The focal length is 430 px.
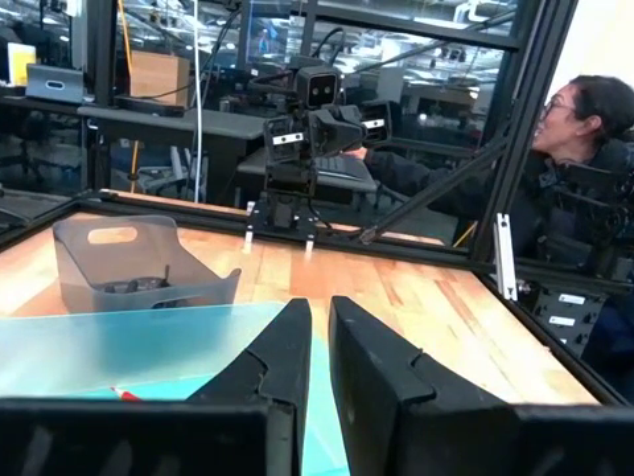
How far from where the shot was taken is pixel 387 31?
9.959 ft

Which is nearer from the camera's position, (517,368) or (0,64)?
(517,368)

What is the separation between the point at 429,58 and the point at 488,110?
1.830 feet

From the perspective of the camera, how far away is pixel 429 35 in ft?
10.010

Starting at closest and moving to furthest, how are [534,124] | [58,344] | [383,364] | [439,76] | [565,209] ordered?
1. [383,364]
2. [58,344]
3. [534,124]
4. [565,209]
5. [439,76]

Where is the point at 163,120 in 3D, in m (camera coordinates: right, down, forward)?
(-0.380, -0.288, 1.026)

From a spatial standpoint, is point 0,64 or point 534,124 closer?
point 534,124

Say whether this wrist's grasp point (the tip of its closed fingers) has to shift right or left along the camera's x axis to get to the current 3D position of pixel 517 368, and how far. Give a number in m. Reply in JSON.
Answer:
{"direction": "right", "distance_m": 0.225}

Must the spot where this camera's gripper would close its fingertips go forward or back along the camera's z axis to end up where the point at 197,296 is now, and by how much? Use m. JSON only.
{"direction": "forward", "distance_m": 0.267}

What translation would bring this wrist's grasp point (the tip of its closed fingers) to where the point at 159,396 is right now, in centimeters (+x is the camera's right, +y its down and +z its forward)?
(-13.3, 11.2, 23.4)

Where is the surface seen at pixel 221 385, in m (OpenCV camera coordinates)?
(-0.014, 0.022, 0.062)

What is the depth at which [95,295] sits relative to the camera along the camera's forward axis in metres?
0.324

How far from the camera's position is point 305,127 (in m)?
0.573

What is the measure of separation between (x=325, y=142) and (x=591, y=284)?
573 mm

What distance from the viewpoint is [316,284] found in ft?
2.021

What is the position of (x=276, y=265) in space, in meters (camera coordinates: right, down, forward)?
(-0.064, 0.042, 0.660)

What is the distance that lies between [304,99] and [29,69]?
1398mm

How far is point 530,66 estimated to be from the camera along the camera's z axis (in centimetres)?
70.1

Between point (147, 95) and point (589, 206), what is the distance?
105.5 cm

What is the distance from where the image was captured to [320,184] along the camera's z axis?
104.6 centimetres

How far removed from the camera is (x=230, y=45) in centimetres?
256.8

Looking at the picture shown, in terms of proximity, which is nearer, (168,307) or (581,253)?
(168,307)

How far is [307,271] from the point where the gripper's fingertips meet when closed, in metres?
0.545

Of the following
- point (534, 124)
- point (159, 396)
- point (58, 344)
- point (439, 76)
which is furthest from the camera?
point (439, 76)

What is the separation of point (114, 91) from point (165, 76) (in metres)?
0.143

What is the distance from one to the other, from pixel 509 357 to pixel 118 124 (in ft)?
3.137

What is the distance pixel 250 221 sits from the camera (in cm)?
76.2
